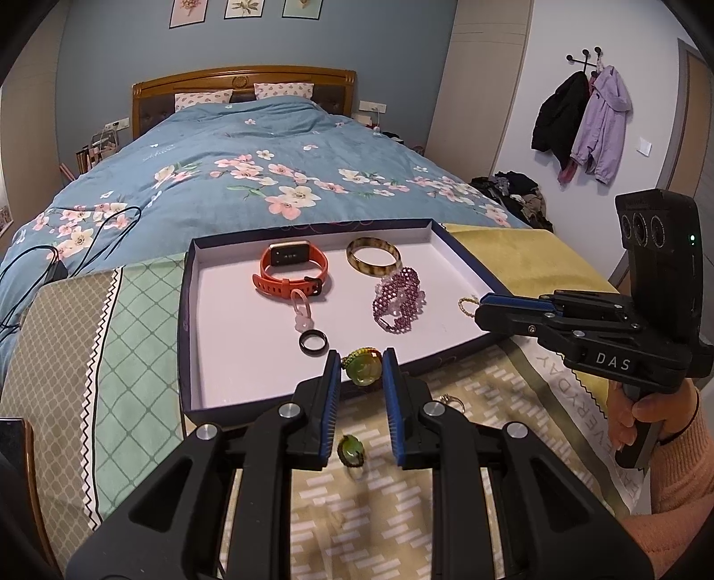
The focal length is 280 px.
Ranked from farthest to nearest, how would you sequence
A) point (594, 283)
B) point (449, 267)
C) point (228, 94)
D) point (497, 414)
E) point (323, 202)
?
point (228, 94) → point (323, 202) → point (594, 283) → point (449, 267) → point (497, 414)

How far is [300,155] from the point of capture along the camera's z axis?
0.898 meters

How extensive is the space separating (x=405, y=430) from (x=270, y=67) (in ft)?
7.531

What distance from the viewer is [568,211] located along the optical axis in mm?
1280

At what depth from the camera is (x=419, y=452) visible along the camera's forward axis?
0.065 m

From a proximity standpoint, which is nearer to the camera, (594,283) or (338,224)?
(338,224)

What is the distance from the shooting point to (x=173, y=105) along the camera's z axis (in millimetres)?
1300

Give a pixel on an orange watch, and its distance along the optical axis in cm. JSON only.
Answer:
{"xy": [292, 267], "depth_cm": 27.7}

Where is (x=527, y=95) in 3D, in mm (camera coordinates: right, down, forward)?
(1166, -1337, 1294)

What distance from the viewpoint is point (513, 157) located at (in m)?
1.580

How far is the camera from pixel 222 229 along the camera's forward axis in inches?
16.62

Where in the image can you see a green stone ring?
[364,368]

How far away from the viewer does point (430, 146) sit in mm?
2385

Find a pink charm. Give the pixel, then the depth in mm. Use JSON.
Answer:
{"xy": [302, 314], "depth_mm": 220}

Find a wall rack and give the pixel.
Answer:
(586, 62)

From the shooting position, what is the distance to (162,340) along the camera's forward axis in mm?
181

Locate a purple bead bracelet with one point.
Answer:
[398,299]

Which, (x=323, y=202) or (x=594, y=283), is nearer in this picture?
(x=594, y=283)

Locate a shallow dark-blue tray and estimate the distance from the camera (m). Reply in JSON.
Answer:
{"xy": [185, 321], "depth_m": 0.174}

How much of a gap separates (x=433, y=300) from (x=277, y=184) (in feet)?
1.519

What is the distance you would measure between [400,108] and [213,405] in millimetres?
2649

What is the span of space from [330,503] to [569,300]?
205 mm

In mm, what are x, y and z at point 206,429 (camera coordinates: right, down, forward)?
(-46, 42, 65)
